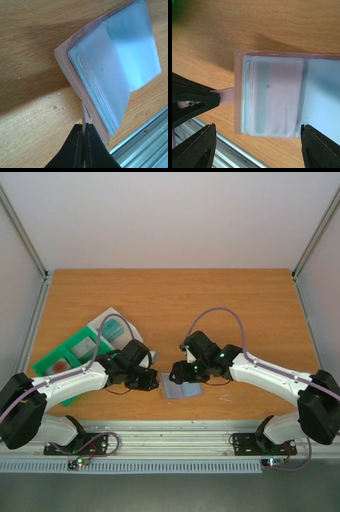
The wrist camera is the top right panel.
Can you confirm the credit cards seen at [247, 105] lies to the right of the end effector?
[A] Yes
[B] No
[B]
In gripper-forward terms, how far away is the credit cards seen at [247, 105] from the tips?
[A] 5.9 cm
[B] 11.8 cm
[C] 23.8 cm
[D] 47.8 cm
[A]
